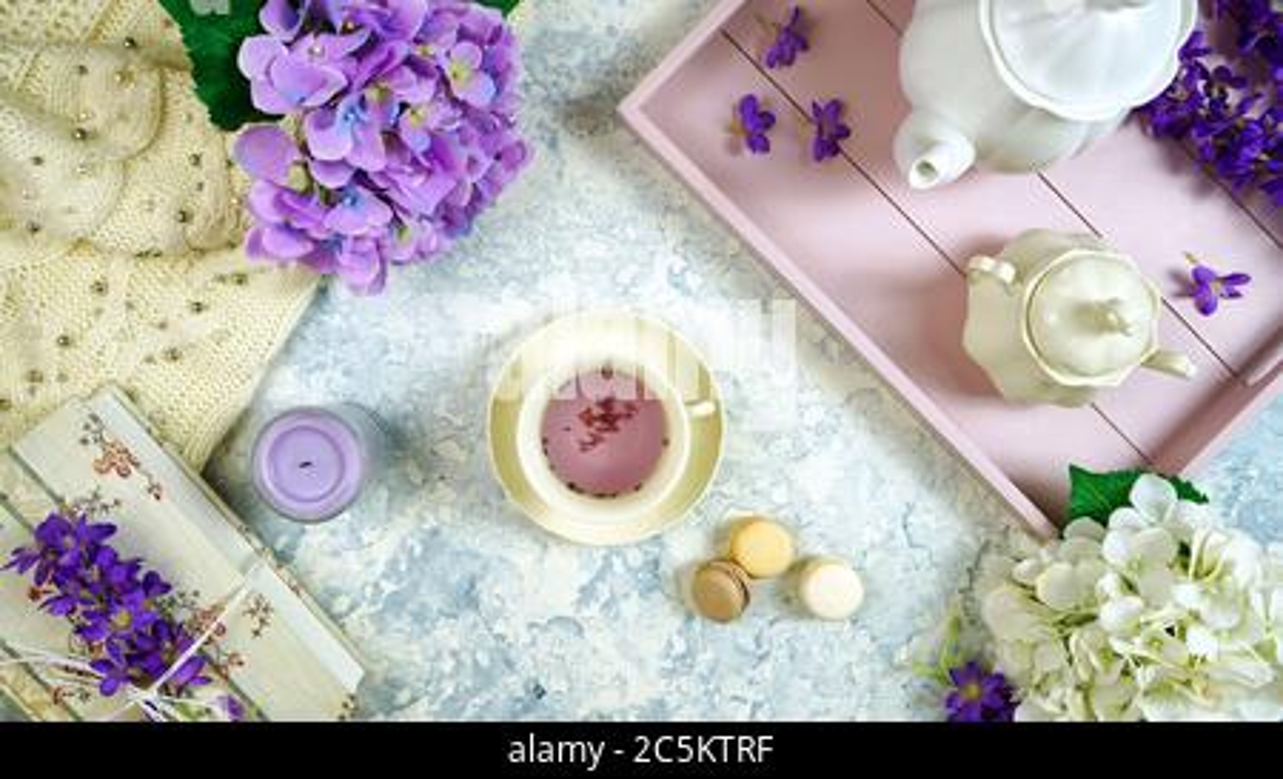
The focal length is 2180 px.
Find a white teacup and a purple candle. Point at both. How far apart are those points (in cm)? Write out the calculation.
White teacup: at (662, 466), depth ~ 126.2 cm
Purple candle: at (315, 460), depth ~ 124.3 cm
Gap in the image plane ~ 19.9 cm
Depth gap = 126.2 - 124.3 = 1.9 cm
Total distance = sqrt(gap in the image plane**2 + depth gap**2) = sqrt(19.9**2 + 1.9**2) = 20.0 cm
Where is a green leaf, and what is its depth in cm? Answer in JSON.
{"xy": [1113, 492], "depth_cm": 124.0}
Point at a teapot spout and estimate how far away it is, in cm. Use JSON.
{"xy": [933, 152], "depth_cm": 114.3}
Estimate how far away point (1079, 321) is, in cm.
118.3
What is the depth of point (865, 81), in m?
1.26
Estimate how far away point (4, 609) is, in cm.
126.2
